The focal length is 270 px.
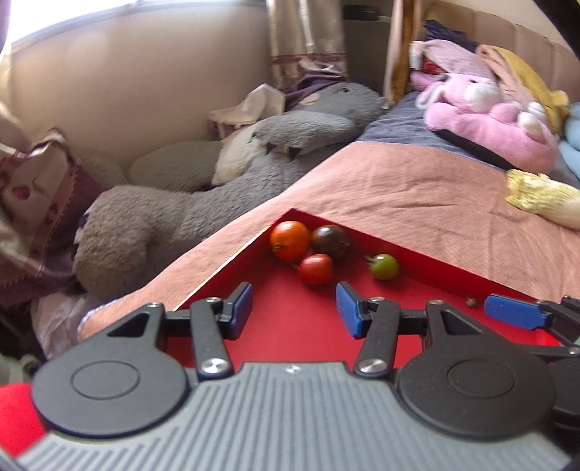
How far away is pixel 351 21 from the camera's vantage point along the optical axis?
1245 mm

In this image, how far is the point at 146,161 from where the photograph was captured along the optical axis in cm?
82.7

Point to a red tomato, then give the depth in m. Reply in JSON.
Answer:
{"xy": [315, 269], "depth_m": 0.243}

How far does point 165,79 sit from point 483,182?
112.9cm

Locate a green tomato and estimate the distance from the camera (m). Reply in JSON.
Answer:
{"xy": [383, 266], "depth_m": 0.250}

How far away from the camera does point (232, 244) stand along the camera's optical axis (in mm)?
313

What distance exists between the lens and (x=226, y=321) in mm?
96

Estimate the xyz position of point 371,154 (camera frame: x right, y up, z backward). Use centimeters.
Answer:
(14.5, 13.0, -48.5)

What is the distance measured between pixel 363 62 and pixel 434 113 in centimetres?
99.5

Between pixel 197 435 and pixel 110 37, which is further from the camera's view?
pixel 110 37

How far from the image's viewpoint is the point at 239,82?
1212 millimetres

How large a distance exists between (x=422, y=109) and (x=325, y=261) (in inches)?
24.71

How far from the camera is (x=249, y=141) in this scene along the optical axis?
2.840ft

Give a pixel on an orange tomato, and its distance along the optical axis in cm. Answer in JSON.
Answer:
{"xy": [289, 240], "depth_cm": 26.0}

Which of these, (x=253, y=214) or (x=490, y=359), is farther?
(x=253, y=214)

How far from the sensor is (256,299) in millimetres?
241

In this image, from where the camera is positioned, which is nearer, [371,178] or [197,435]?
[197,435]

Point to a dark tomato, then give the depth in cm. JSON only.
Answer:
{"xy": [331, 242], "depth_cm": 26.0}

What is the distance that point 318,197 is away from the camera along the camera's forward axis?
1.199 ft

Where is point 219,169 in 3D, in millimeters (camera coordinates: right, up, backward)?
(-261, 190, -904)

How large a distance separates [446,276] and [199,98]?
1.189 m

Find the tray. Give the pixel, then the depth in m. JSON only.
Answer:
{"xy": [290, 326], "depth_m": 0.220}
